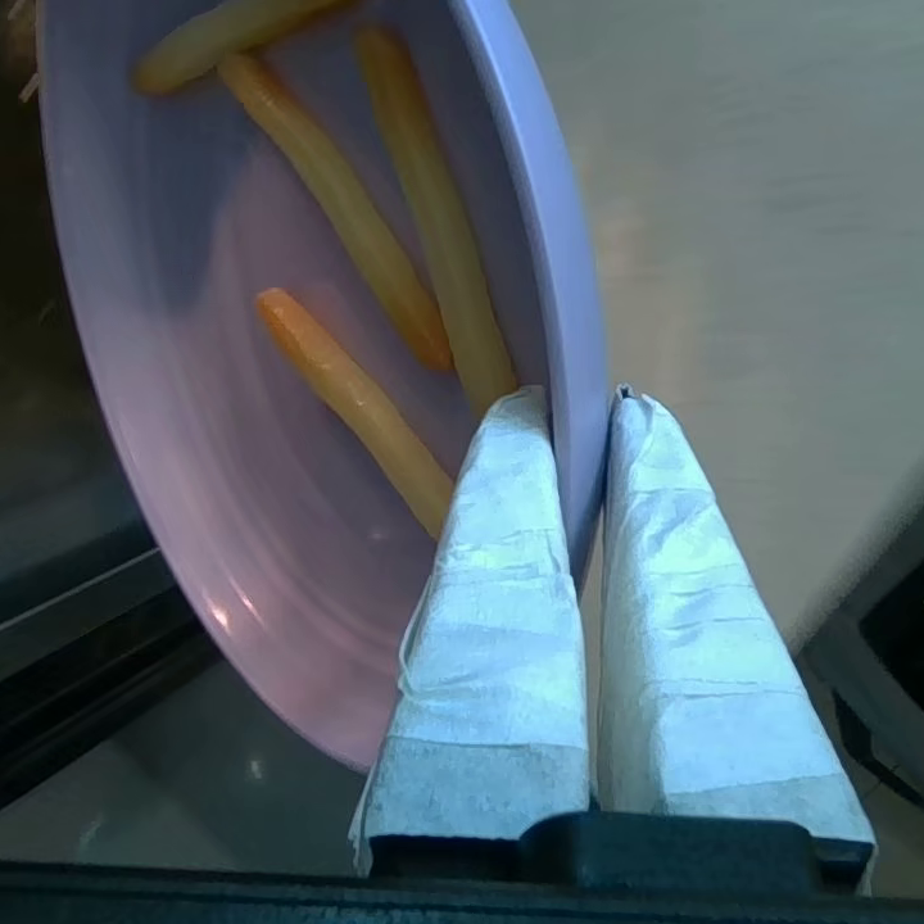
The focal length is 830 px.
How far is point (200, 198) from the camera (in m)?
0.20
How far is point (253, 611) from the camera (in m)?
0.21
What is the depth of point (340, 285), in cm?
19.5
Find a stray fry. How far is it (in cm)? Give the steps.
Position in the image: (270, 104)
Endpoints: (239, 55), (451, 359)
Size in the image = √((451 - 239)² + (359 - 55)²) = 371 px
Actual size ≈ 7.9 cm
Distance = focal length × actual size / size in the image = 830 × 7.9 / 371 = 17.7 cm
